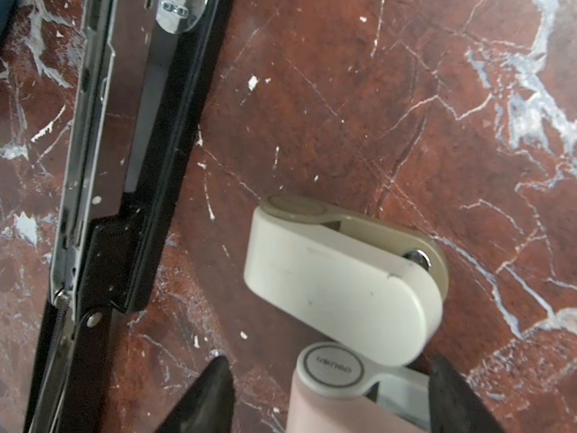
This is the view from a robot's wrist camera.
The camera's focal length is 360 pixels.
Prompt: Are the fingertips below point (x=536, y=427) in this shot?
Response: no

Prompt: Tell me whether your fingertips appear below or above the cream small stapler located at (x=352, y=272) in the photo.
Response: below

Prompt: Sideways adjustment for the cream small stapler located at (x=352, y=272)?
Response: right 6mm

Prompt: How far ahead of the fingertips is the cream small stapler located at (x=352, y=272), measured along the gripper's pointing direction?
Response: 12mm

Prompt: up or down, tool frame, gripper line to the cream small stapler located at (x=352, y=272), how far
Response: up 22mm

